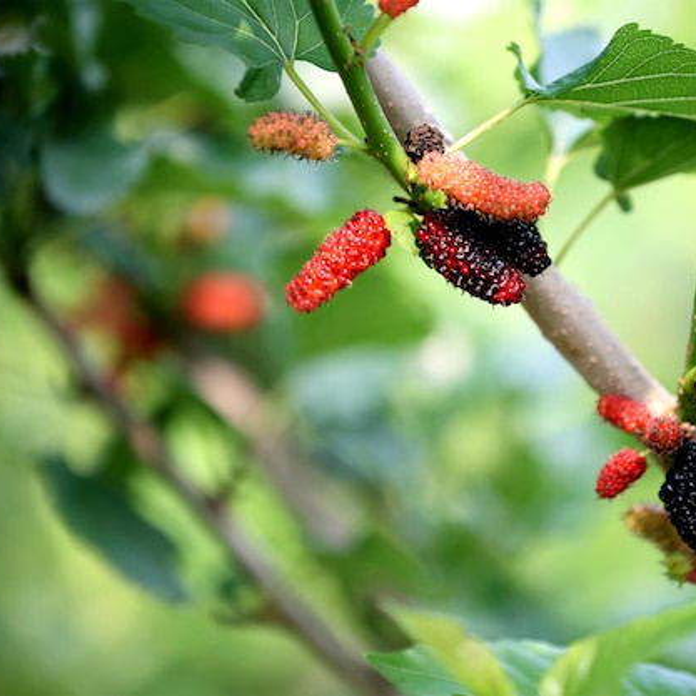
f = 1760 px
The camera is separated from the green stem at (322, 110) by 35 centimetres.
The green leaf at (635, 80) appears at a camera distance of 37 centimetres.
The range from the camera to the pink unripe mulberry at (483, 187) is 35 centimetres.
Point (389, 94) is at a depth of 37 centimetres.
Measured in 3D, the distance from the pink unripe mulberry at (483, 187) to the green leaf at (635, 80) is 5 centimetres.
